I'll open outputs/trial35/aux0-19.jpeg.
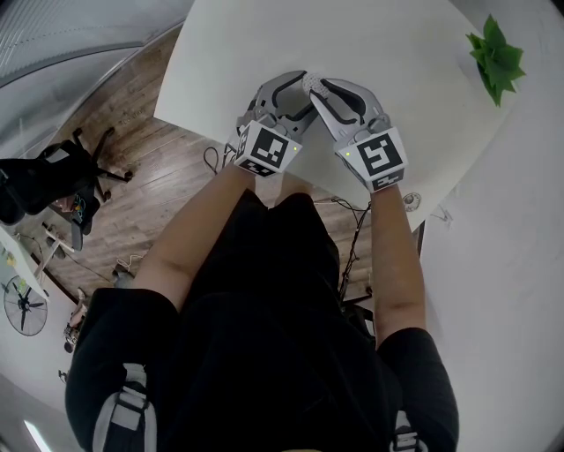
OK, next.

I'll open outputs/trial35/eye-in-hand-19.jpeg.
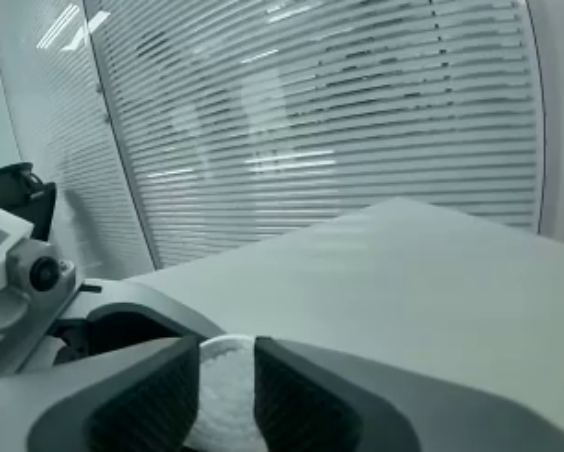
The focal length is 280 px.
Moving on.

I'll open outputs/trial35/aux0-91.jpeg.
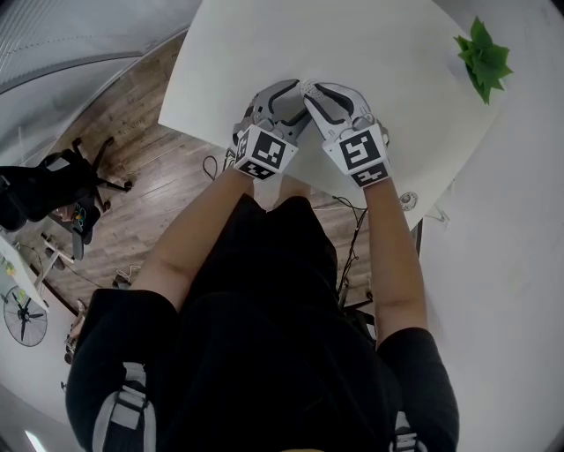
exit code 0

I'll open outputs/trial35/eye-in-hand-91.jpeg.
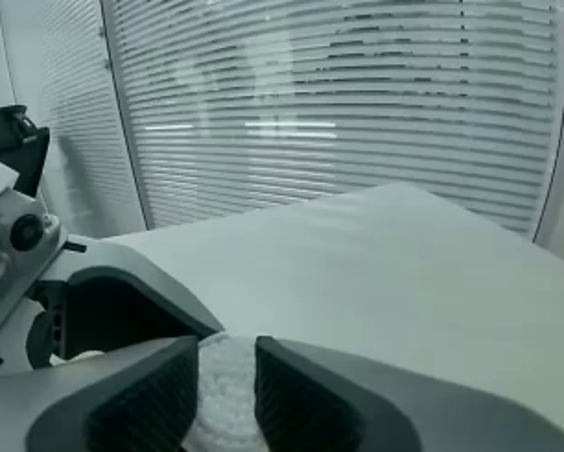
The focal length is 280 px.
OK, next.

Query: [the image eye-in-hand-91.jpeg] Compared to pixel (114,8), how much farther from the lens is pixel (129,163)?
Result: About 279 mm
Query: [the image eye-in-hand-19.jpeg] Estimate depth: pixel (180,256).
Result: About 968 mm
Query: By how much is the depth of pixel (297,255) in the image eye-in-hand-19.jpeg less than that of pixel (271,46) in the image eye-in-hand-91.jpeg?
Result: 159 mm
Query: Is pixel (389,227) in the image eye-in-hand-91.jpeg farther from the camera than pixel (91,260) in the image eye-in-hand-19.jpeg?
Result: No
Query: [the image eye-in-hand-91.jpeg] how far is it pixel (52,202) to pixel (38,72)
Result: About 862 mm
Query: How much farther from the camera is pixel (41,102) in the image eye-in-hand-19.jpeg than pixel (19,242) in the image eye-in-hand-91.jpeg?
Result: 869 mm
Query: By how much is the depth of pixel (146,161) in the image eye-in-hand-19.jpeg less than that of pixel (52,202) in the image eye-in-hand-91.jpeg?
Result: 602 mm
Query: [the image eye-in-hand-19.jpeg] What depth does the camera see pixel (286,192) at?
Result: About 696 mm
